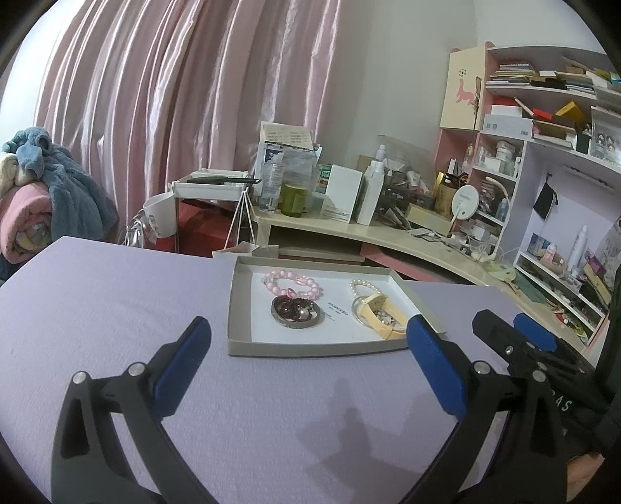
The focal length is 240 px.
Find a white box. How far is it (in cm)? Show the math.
Position in the image: (344, 182)
Endpoints: (326, 190), (357, 197)
Apparent size = √((357 - 326)² + (197 - 190)²) = 32 px
True size ≈ 11.0 cm
Distance from the camera = focal length × true size / apparent size = 240 × 11.0 / 32 = 82.5 cm
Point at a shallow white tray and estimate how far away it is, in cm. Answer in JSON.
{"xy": [255, 335], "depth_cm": 27.0}
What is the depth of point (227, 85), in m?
0.737
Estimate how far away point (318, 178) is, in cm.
79.6
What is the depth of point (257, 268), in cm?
39.4
